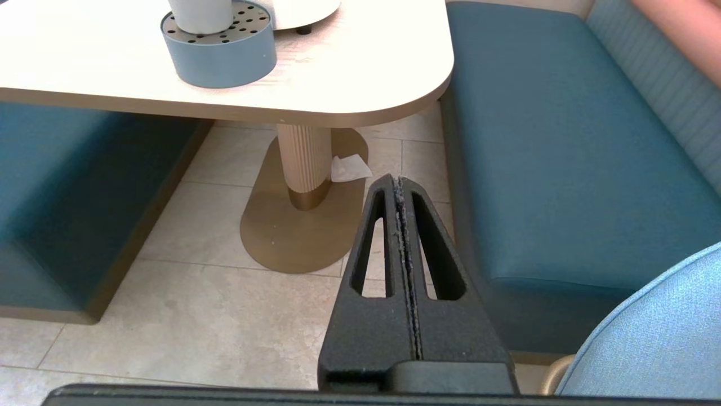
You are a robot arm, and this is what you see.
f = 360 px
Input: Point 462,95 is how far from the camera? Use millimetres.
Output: 960 millimetres
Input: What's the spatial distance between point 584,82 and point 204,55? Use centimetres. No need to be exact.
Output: 98 centimetres
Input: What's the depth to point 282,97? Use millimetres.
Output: 385 millimetres
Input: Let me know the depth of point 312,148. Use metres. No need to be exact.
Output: 1.08 metres
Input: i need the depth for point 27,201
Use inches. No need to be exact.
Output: 28 inches
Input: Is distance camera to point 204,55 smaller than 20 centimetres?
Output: nope
